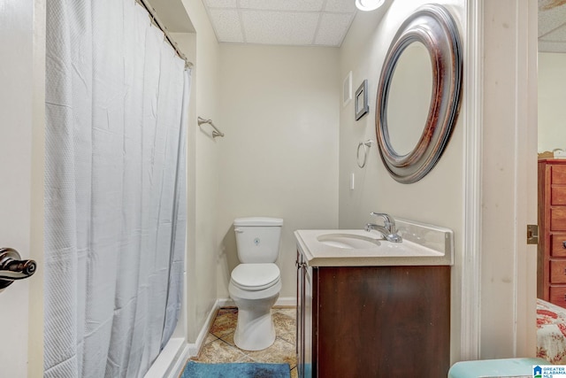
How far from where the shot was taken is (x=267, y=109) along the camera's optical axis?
2.38m

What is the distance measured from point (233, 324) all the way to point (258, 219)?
34.1 inches

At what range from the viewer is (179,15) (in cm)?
148

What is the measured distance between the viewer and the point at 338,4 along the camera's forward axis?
1.82 meters

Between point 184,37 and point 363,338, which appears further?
point 184,37

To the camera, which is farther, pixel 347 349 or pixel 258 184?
pixel 258 184

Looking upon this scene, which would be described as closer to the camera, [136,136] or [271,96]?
[136,136]

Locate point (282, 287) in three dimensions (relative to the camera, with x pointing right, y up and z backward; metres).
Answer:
(0.00, -0.93, -2.39)

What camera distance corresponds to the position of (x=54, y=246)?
0.64 meters

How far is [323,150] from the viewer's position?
94.8 inches

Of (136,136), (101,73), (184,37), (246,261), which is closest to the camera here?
(101,73)

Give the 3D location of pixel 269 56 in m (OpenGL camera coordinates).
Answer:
(-0.13, 1.24, -2.37)

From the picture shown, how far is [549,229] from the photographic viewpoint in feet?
5.83

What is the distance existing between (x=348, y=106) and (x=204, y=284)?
1809mm

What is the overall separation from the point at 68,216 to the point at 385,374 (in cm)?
112

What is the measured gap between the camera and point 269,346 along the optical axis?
1.74 meters

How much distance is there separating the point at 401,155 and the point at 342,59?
1.48 m

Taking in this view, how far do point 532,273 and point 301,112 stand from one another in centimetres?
197

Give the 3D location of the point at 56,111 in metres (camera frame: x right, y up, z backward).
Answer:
(-0.57, 0.19, -0.64)

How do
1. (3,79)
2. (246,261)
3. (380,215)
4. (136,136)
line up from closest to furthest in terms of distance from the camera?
(3,79)
(136,136)
(380,215)
(246,261)

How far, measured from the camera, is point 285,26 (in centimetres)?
207

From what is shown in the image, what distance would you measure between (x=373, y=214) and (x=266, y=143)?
1.36 meters

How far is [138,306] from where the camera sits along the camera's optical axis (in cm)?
104
